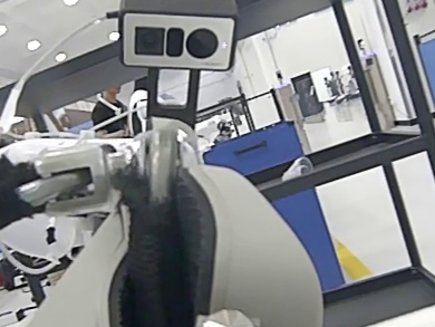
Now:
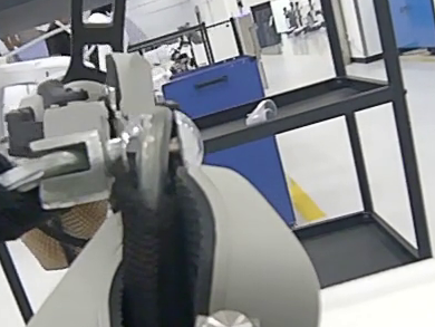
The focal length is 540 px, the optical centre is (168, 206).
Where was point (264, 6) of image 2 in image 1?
[304, 76]
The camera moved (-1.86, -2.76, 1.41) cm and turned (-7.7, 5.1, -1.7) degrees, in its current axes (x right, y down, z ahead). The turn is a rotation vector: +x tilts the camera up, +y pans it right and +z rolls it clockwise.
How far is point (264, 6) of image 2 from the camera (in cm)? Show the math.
Same point in image 1: (304, 76)
Lens distortion: small
Corrected for the turn = (304, 76) rotated by (7.7, -5.1, 1.7) degrees = (263, 3)
Parallax in y = 3 - 6 = -3 px, too small to triangulate
Depth by eye ≈ 506.1 cm
